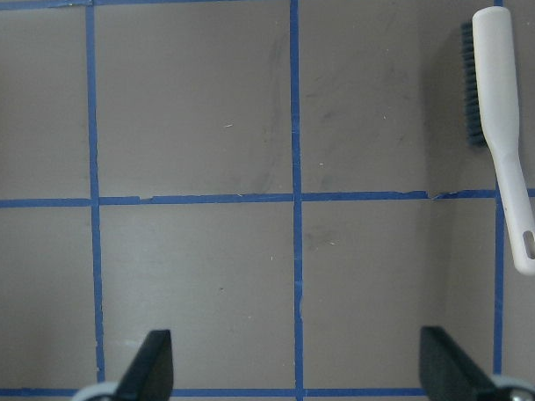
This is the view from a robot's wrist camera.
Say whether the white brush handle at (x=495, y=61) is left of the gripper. nope
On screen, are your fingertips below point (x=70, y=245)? yep
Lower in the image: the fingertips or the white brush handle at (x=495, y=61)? the fingertips
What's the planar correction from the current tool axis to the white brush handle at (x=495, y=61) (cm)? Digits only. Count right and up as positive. (22.2, 16.2)
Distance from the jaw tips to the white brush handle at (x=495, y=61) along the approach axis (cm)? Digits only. 27.5
